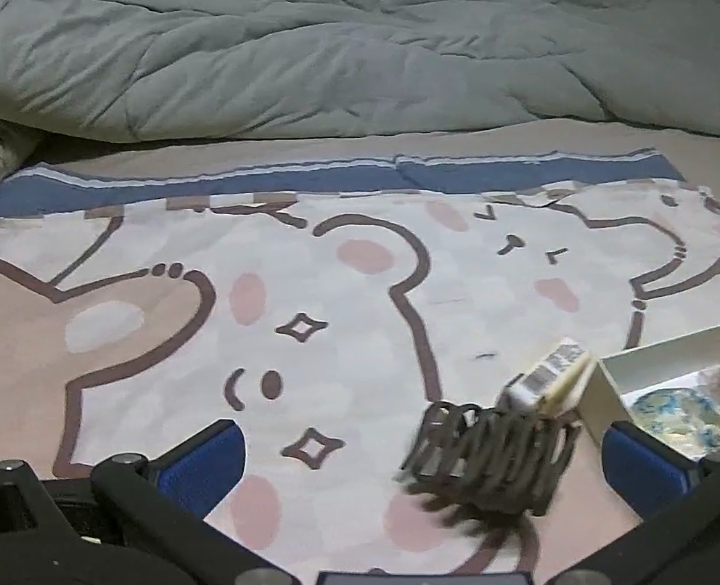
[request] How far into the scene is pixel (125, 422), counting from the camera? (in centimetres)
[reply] 32.1 centimeters
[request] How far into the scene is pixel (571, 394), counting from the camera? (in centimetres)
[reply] 34.1 centimeters
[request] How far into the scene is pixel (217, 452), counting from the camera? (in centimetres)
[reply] 12.1 centimeters
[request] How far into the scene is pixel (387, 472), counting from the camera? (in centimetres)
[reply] 30.9 centimeters
